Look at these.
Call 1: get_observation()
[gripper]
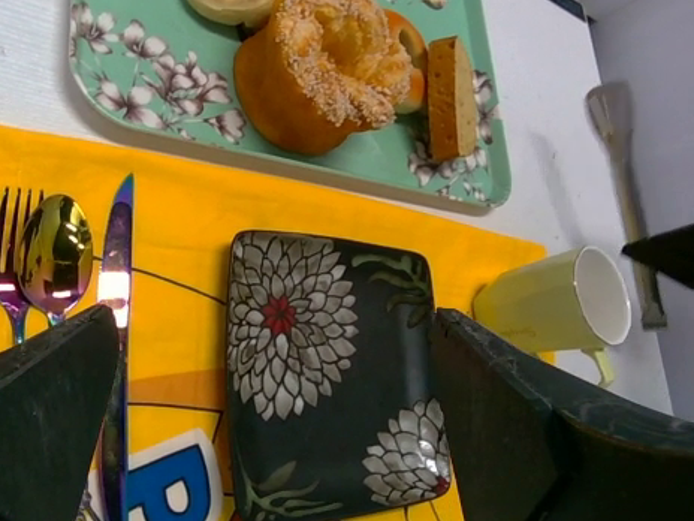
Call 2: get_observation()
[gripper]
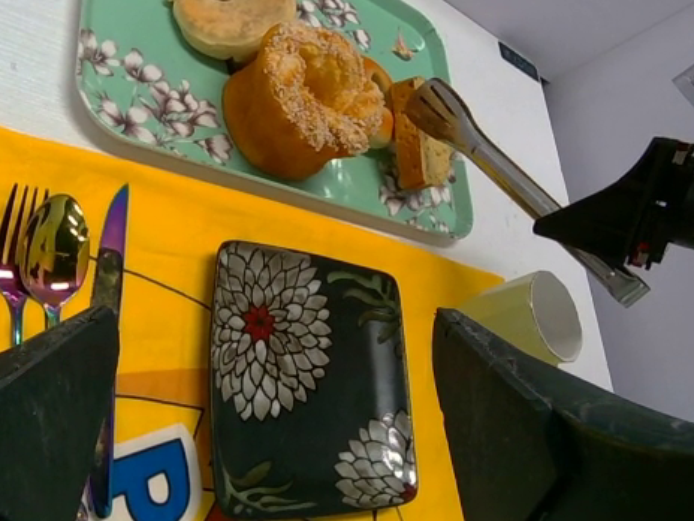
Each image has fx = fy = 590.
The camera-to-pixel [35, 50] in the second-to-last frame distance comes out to 36cm.
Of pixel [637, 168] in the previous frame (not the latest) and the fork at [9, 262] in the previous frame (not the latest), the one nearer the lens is the fork at [9, 262] in the previous frame (not the latest).
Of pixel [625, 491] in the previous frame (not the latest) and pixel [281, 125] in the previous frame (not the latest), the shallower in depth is pixel [625, 491] in the previous frame (not the latest).
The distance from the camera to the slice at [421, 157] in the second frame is 58cm.
